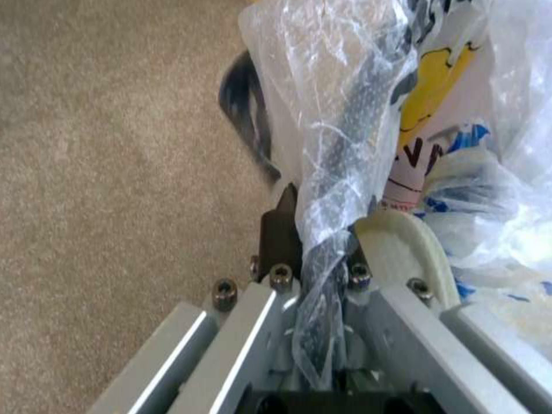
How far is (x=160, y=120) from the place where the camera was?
0.422m

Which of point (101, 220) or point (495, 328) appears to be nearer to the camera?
point (495, 328)

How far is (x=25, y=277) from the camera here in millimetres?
317

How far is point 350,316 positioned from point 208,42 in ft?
1.592

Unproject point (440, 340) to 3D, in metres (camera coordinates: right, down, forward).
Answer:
(0.041, 0.025, 0.071)

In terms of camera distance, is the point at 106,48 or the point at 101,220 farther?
the point at 106,48

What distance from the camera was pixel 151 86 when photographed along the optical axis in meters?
0.433

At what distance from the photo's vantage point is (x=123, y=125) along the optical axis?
40.2 cm

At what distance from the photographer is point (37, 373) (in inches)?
11.71

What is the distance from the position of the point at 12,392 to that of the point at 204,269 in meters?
0.213

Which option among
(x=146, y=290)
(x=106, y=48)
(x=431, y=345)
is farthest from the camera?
(x=106, y=48)

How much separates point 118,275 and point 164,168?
12.4 cm

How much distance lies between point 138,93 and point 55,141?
11.8 centimetres

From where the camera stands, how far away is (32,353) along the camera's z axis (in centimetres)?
30.1

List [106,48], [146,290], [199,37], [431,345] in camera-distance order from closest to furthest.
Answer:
1. [431,345]
2. [146,290]
3. [106,48]
4. [199,37]

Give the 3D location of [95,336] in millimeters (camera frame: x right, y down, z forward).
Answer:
(-208, 112, 323)

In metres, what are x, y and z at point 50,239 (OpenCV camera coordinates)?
(-0.270, 0.029, 0.335)

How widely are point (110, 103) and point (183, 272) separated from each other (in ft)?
0.703

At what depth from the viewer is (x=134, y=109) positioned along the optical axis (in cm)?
41.4

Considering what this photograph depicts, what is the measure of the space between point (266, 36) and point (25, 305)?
1.198ft

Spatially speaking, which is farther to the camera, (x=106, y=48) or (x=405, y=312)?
(x=106, y=48)

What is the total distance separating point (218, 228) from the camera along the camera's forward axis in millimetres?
405

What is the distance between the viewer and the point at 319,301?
3.77 inches
